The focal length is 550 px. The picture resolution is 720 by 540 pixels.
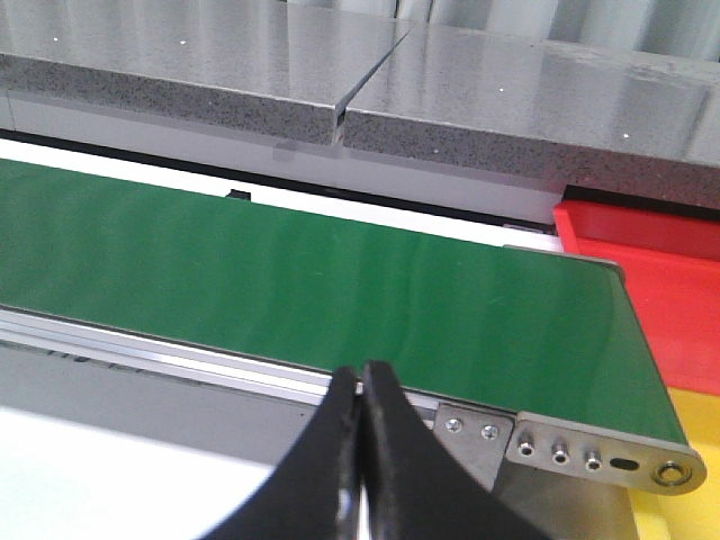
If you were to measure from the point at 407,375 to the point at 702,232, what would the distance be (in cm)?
39.2

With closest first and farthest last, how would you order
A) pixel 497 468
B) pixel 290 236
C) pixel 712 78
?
pixel 497 468
pixel 290 236
pixel 712 78

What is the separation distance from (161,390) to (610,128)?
47.0 cm

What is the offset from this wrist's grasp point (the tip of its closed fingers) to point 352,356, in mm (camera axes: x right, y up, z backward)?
(-5, -15, -149)

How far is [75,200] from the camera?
366 mm

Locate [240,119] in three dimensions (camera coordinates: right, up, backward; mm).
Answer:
(-112, 132, -536)

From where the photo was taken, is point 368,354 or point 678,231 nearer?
point 368,354

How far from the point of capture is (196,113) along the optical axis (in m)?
0.542

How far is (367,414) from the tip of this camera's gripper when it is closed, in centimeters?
2.3

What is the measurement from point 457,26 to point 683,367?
0.875 meters

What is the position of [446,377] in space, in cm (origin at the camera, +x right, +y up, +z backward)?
(4.2, -5.6, -25.9)

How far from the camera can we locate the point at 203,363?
262mm

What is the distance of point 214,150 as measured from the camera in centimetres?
57.2

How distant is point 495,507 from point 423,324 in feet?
0.739

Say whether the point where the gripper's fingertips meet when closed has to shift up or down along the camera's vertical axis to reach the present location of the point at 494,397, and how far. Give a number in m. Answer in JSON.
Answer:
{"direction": "down", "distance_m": 0.031}

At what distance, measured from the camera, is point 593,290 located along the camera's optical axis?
33.5cm

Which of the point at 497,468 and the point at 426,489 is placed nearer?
the point at 426,489

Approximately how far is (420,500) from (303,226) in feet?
1.003

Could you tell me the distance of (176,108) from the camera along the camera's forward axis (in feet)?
1.786

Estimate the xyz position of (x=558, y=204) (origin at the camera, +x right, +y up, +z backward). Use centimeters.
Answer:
(19.2, 5.0, -52.8)

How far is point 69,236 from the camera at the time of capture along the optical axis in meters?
0.329

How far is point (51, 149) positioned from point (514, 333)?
54.0 centimetres

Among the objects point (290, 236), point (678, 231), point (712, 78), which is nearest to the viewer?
point (290, 236)

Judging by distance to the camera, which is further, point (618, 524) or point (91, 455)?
point (91, 455)

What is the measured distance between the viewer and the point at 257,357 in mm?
259

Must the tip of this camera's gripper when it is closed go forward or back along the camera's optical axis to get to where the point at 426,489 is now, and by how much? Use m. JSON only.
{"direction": "back", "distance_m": 0.045}

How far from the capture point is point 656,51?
108.8 centimetres
